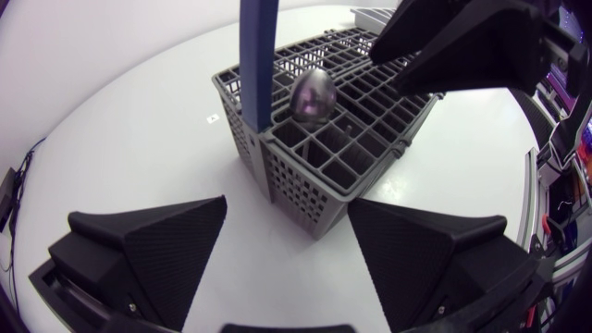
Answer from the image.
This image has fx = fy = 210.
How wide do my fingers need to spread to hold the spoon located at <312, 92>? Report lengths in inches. 1.1 inches
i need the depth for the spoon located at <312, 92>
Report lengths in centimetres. 11.5 centimetres
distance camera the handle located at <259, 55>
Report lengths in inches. 3.5 inches
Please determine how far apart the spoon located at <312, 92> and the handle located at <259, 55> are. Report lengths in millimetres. 39 millimetres
